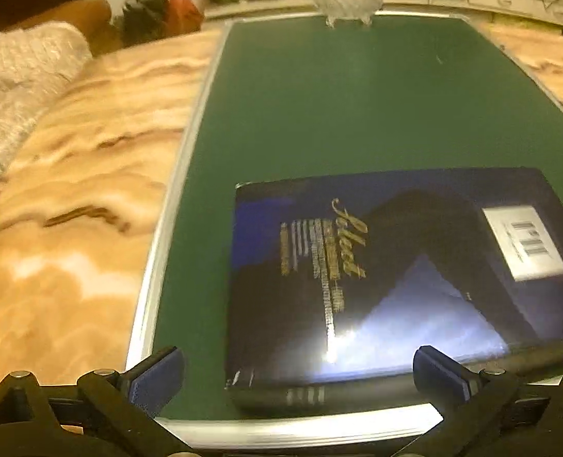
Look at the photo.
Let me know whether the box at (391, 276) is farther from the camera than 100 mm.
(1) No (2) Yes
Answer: (2)
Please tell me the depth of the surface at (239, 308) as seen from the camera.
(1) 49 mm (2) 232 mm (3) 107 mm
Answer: (2)
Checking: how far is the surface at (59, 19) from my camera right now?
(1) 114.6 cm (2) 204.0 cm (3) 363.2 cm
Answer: (1)
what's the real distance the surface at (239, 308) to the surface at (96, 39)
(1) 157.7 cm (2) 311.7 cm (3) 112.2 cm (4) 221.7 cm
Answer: (1)
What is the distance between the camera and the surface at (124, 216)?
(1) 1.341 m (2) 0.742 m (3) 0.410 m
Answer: (3)
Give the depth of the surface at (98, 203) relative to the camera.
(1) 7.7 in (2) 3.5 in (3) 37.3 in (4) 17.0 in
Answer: (4)
